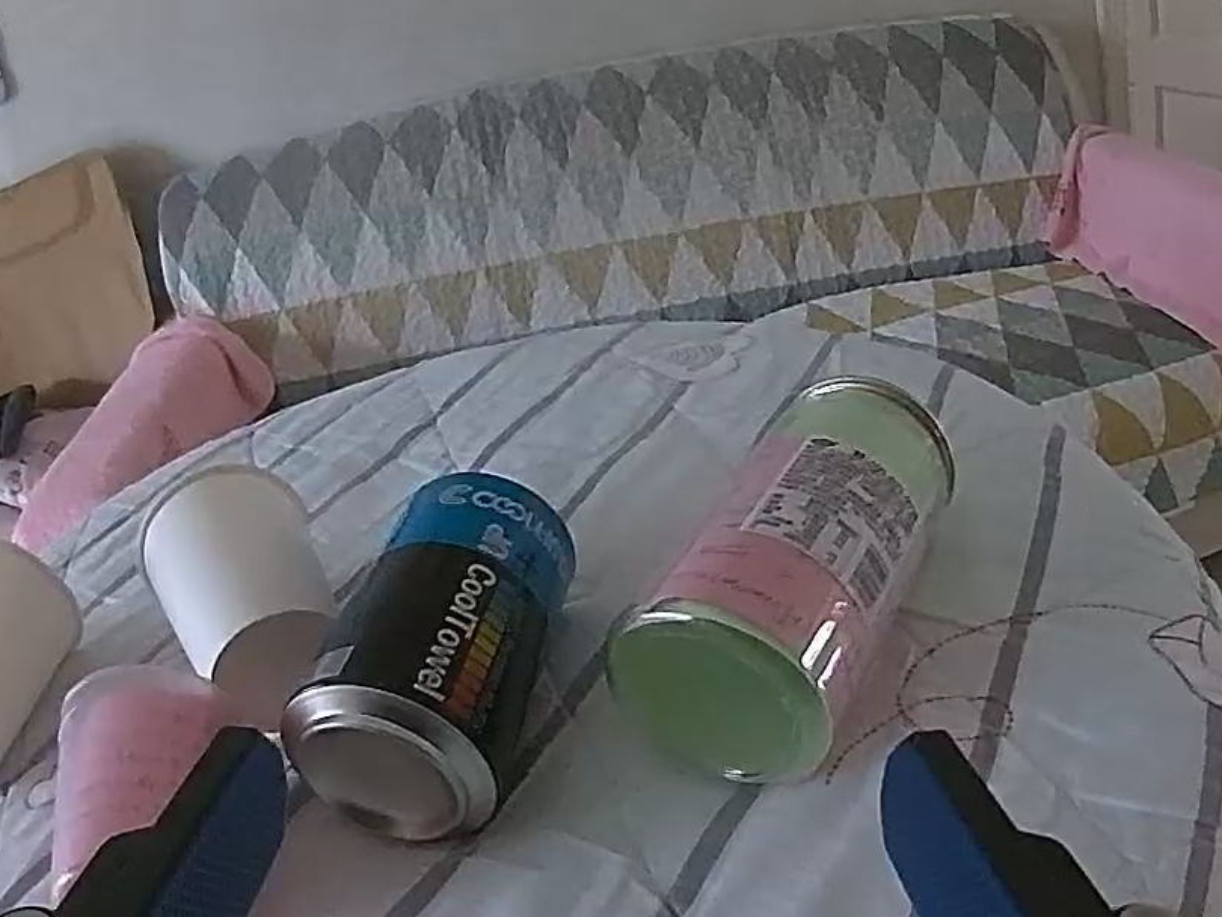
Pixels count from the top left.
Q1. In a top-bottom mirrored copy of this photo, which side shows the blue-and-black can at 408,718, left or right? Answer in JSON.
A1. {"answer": "left"}

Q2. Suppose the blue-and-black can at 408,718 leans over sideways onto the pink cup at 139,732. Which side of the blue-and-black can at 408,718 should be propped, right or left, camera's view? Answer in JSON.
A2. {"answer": "left"}

